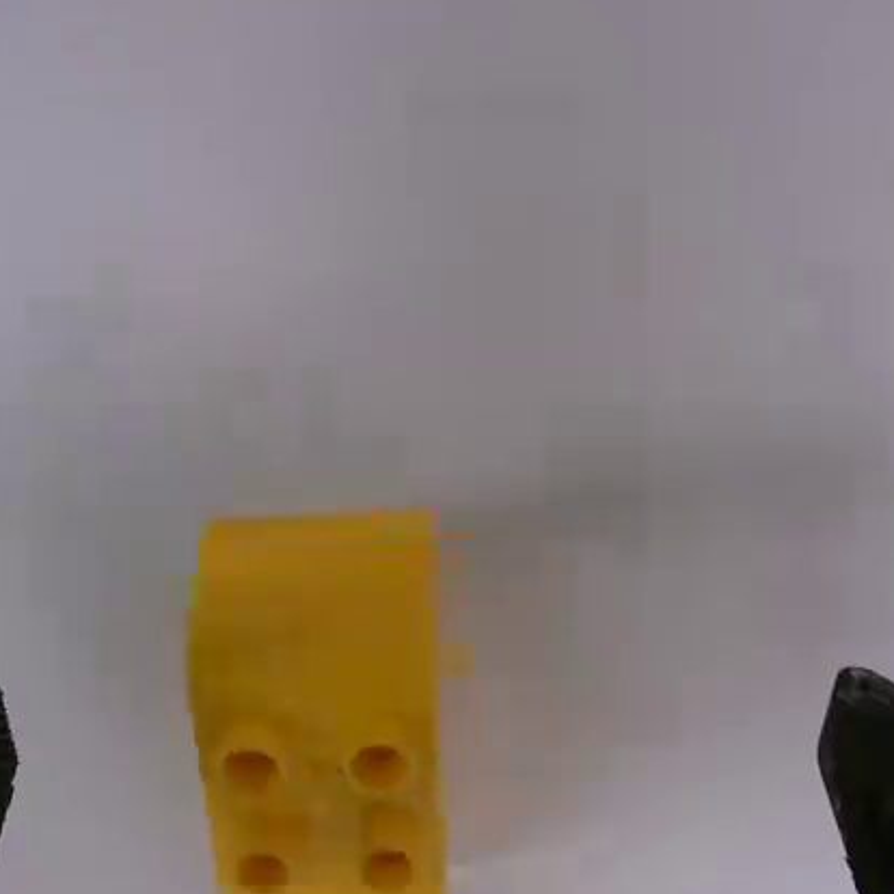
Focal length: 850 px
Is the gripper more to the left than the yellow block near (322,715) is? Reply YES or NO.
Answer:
NO
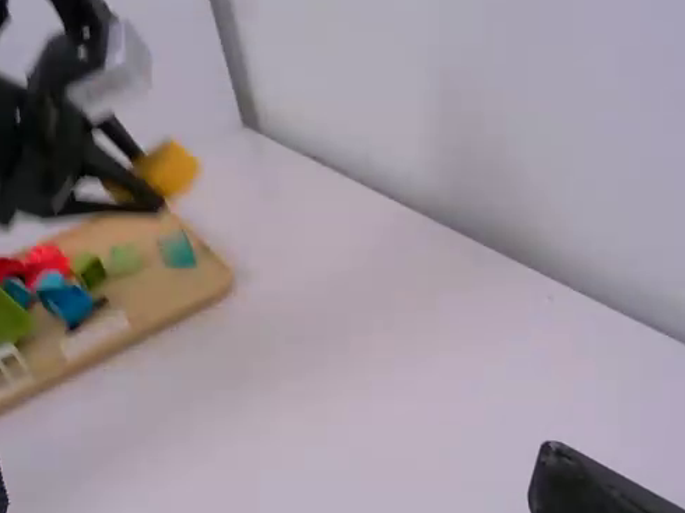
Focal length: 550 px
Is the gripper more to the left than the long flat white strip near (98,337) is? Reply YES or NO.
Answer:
NO
